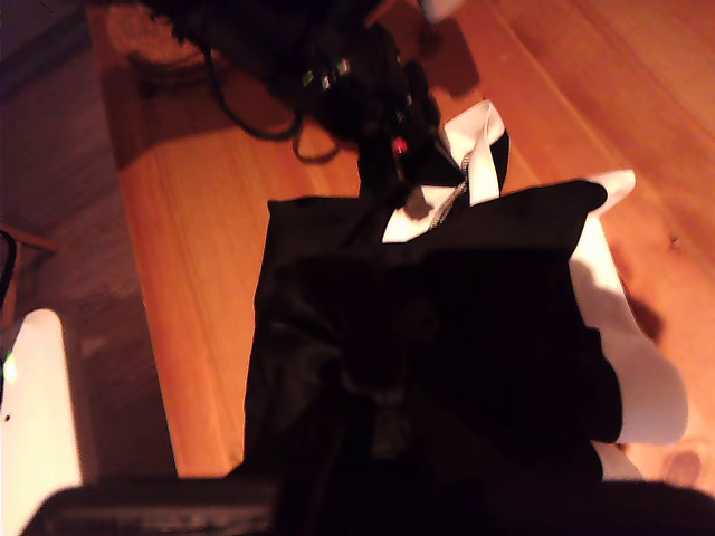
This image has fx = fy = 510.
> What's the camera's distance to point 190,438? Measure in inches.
14.6 in
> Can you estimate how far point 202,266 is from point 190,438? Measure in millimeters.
135 mm
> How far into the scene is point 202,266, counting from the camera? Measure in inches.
16.6 in
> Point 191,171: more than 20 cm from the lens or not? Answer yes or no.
yes
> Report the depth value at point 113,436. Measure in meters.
1.329 m
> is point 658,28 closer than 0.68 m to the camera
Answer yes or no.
yes
